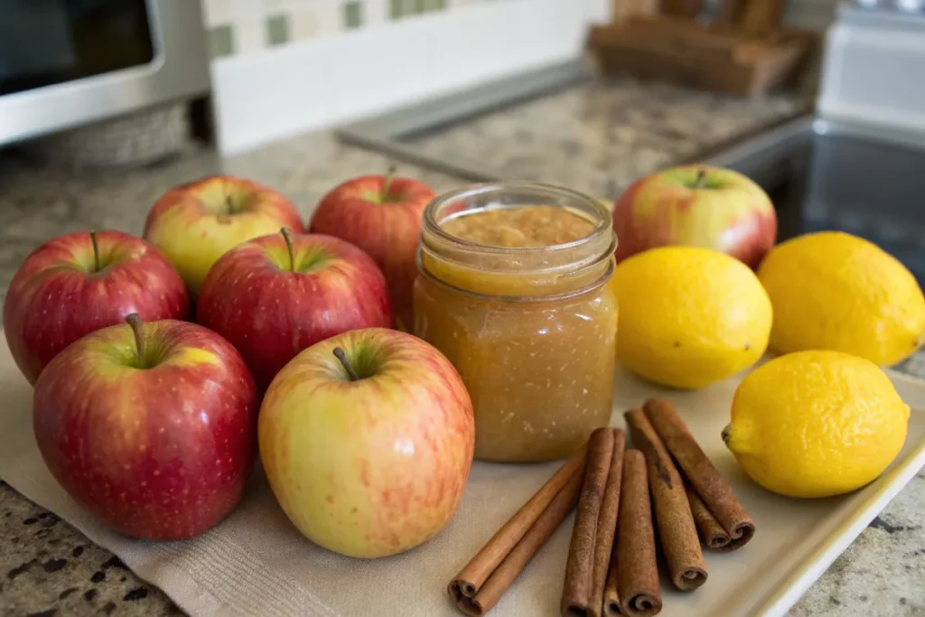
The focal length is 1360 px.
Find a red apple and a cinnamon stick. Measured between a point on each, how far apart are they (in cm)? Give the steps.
Red apple: at (368, 442), depth: about 47.3 cm
Cinnamon stick: at (669, 507), depth: about 51.0 cm
Offset in the image plane: about 11.5 cm
Depth offset = 51.0 - 47.3 = 3.7 cm
Distance = sqrt(offset in the image plane^2 + depth offset^2) = sqrt(11.5^2 + 3.7^2) = 12.1 cm
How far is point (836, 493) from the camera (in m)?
0.53
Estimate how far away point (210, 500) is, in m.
0.50
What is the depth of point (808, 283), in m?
0.61
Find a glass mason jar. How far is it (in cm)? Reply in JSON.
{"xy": [523, 315], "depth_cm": 53.6}
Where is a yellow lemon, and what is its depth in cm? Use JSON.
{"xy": [815, 423], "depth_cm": 51.5}
